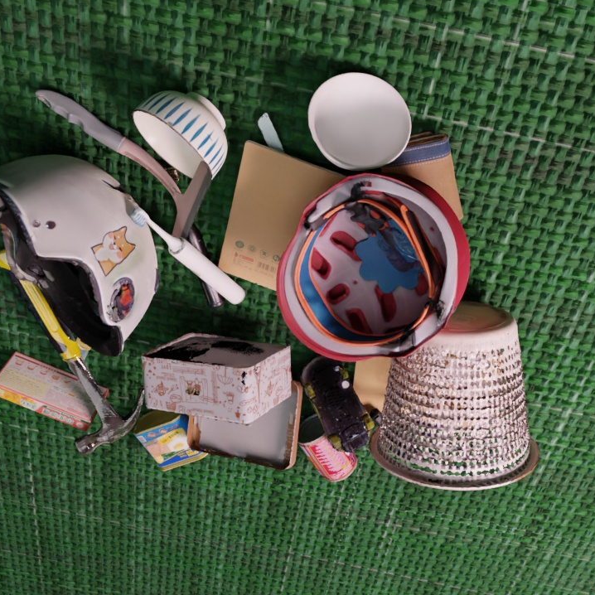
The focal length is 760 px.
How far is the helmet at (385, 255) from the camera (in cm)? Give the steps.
Edge pixels: (278, 266), (469, 266)
Physical size ≈ 22.8 cm
Apparent size = 469 − 278 = 191 px
Depth = focal length × physical size ÷ apparent size = 760 × 22.8 ÷ 191 = 90.7 cm
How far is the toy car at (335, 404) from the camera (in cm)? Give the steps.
Edge pixels: (306, 365), (366, 443)
Physical size ≈ 14.6 cm
Apparent size = √((366 − 306)² + (443 − 365)²) = 98 px
Depth = focal length × physical size ÷ apparent size = 760 × 14.6 ÷ 98 = 113.2 cm
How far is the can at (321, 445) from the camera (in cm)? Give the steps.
Edge pixels: (300, 422), (351, 473)
Physical size ≈ 11.2 cm
Apparent size = √((351 − 300)² + (473 − 422)²) = 72 px
Depth = focal length × physical size ÷ apparent size = 760 × 11.2 ÷ 72 = 118.2 cm
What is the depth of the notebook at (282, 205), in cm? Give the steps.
Edge pixels: (295, 157), (250, 282)
Physical size ≈ 17.1 cm
Apparent size = √((295 − 250)² + (282 − 157)²) = 133 px
Depth = focal length × physical size ÷ apparent size = 760 × 17.1 ÷ 133 = 97.7 cm
